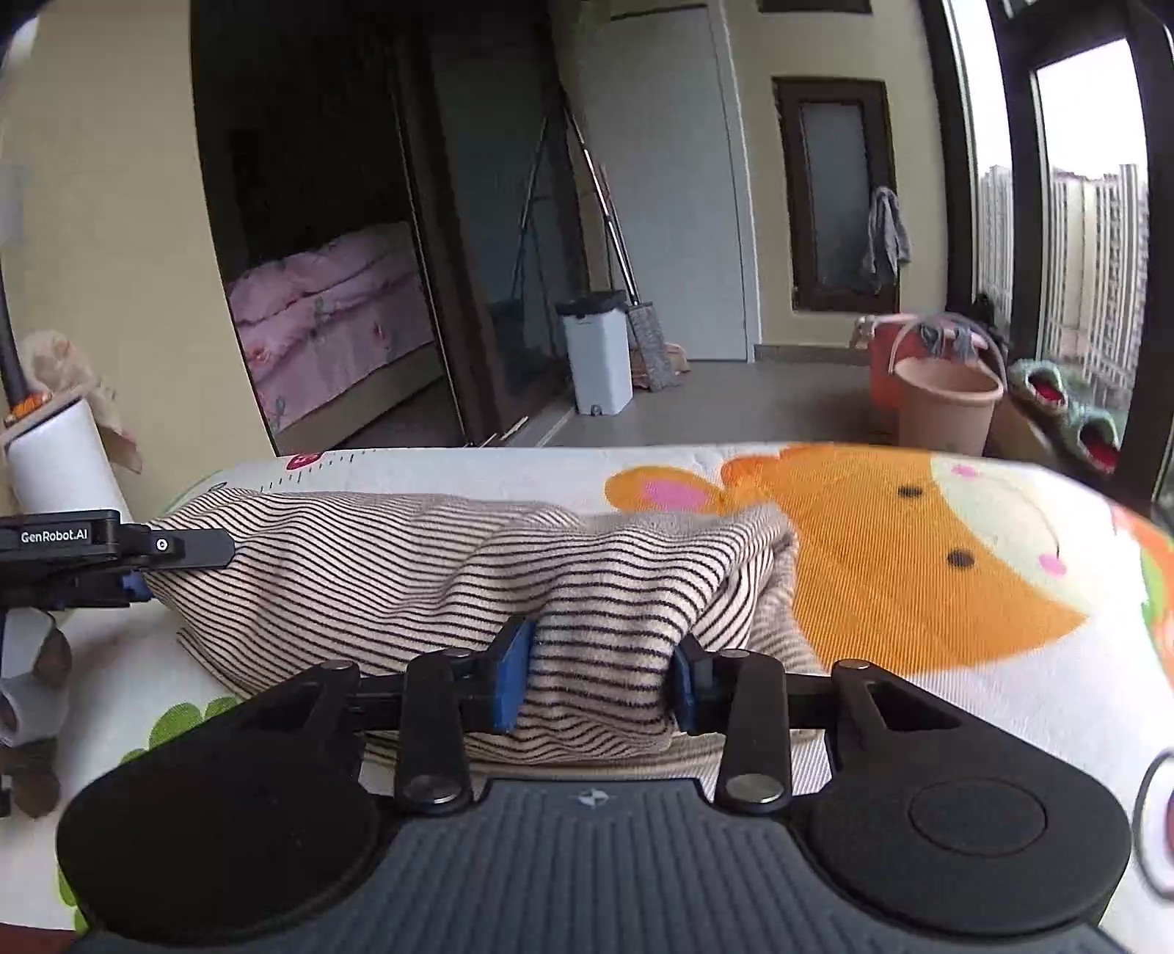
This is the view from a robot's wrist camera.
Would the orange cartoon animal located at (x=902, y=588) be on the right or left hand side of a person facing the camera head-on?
Left.
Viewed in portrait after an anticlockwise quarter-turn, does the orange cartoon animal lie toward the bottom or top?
Top.
